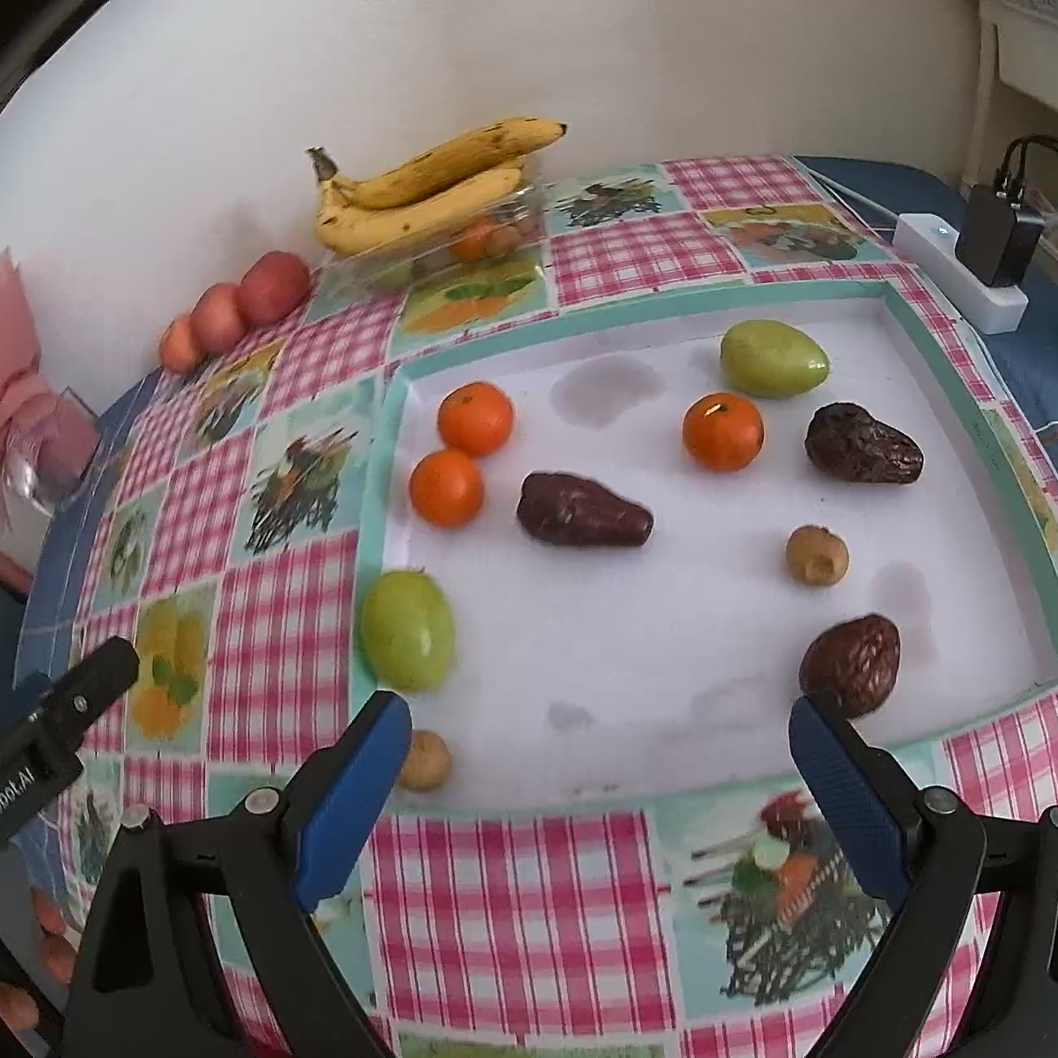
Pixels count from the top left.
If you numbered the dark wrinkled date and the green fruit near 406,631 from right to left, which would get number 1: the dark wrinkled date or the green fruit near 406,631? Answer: the dark wrinkled date
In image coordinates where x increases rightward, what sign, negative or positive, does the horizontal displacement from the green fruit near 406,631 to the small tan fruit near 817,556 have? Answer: positive
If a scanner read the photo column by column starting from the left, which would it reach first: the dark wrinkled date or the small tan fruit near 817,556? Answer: the dark wrinkled date
